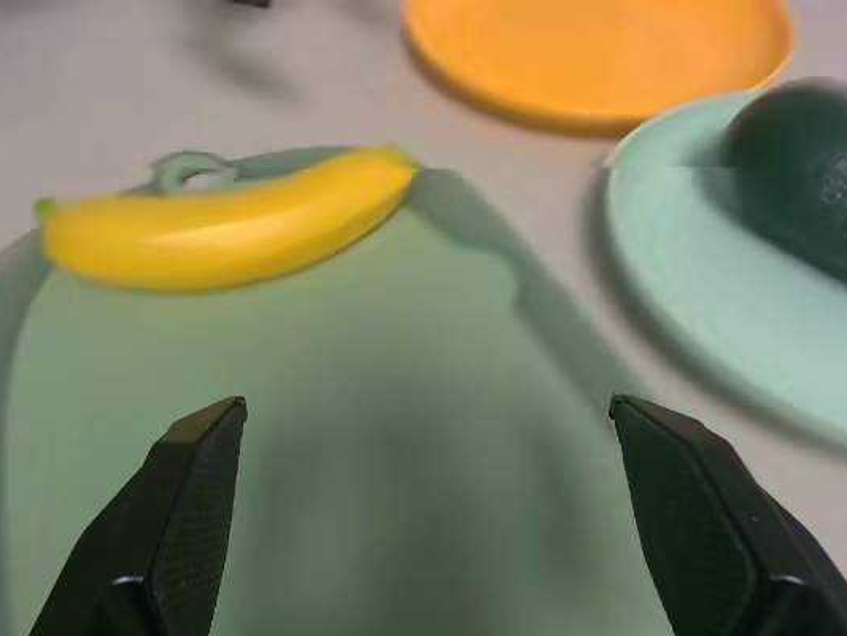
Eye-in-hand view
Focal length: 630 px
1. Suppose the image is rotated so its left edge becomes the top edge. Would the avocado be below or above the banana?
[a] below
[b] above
a
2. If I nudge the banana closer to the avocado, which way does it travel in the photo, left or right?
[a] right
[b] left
a
